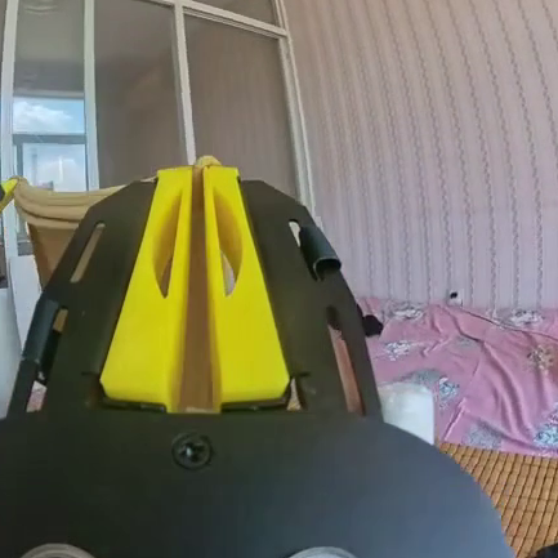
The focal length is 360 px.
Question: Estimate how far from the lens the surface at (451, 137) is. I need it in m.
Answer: 1.7 m

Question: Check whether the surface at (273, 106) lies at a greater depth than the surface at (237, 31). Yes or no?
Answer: yes

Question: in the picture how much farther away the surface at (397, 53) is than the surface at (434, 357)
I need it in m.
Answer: 0.3 m

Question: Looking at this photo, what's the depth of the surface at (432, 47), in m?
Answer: 1.6 m

